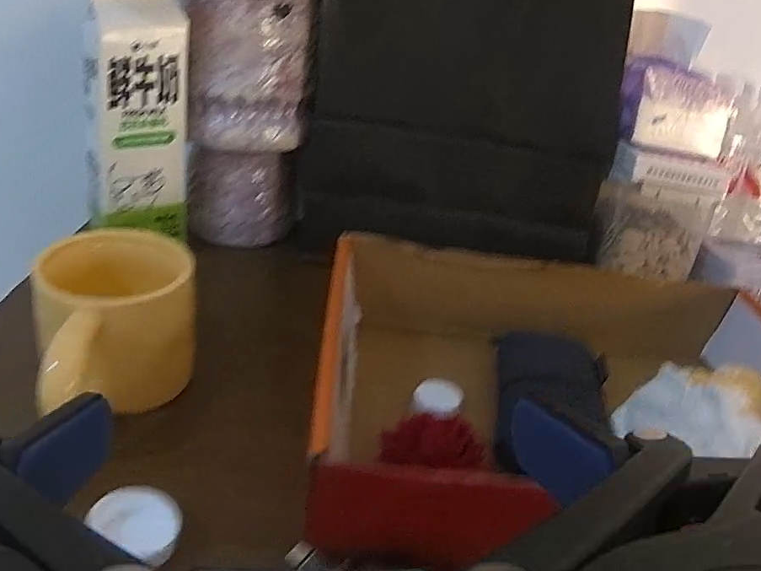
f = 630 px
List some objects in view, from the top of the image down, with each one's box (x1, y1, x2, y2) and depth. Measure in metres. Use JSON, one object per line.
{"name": "purple tissue pack", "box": [620, 57, 733, 159], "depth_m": 0.457}
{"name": "clear plastic water bottle", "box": [708, 77, 758, 239], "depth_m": 0.558}
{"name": "yellow mug", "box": [30, 229, 196, 414], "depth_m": 0.314}
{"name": "white round lid", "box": [412, 378, 464, 417], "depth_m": 0.375}
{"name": "white round lid", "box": [84, 486, 182, 567], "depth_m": 0.255}

